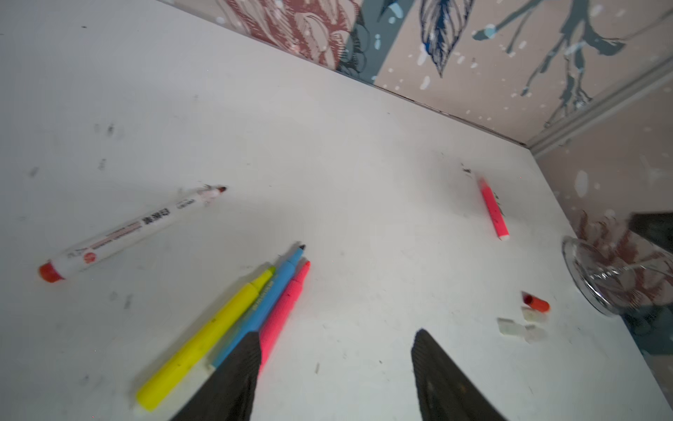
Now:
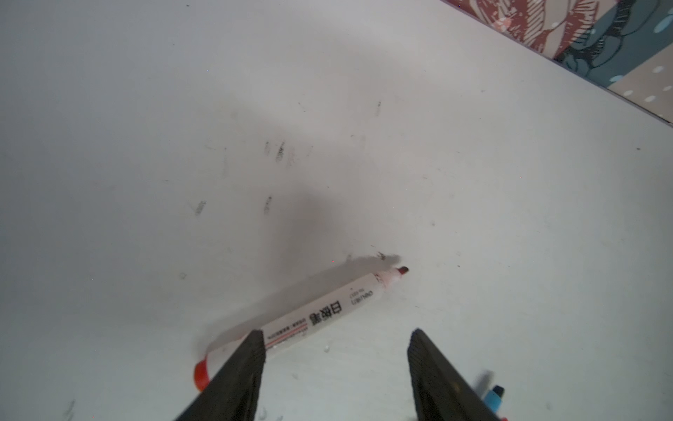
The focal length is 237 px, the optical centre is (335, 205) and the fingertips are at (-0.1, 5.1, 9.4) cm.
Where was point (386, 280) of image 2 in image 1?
[206, 194]
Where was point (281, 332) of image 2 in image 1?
[118, 231]
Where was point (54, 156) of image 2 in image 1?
out of view
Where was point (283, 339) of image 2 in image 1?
[120, 235]
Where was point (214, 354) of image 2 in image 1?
[58, 257]
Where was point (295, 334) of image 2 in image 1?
[131, 231]
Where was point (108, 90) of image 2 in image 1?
out of view
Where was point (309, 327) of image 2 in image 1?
[143, 225]
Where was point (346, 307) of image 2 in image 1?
[173, 210]
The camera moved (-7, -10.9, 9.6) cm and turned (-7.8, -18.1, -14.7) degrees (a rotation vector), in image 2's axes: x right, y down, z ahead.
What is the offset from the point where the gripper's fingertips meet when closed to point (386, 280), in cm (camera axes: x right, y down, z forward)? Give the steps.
Same point in image 1: (206, 194)
Lens distortion: small
With the camera's turn undone = (206, 194) rotated by (7.8, 18.1, 14.7) degrees = (299, 143)
Parallax in y = 143 - 280 = -137 px
Pixels from centre = 143 - 205 = -62 px
Depth = (focal length × move down - pixels from centre × move ahead) / parallax = (237 × (-10.9) - (-62) × 9.6) / (-137) = (-2583.3 - (-595.2)) / (-137) = -1988.1 / (-137) = 14.5 cm
Right of the camera ≈ 3.1 cm
Down from the camera ≈ 4.3 cm
Offset = (right, down, depth) - fingertips = (3.1, 4.3, 14.5) - (-0.1, 5.1, 9.4) = (3.2, -0.8, 5.1) cm
Between the fingers? no
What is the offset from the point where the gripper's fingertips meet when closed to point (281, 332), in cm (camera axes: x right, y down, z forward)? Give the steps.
Same point in image 1: (118, 231)
Lens distortion: small
With the camera's turn undone = (118, 231) rotated by (7.8, 18.1, 14.7) degrees = (230, 160)
Parallax in y = 160 - 332 = -172 px
Pixels from centre = 160 - 205 = -45 px
Depth = (focal length × move down - pixels from centre × move ahead) / parallax = (237 × (-10.9) - (-45) × 9.6) / (-172) = (-2583.3 - (-432)) / (-172) = -2151.3 / (-172) = 12.5 cm
Right of the camera ≈ -2.8 cm
Down from the camera ≈ 6.3 cm
Offset = (right, down, depth) - fingertips = (-2.8, 6.3, 12.5) - (-0.1, 5.1, 9.4) = (-2.7, 1.2, 3.1) cm
Between the fingers? no
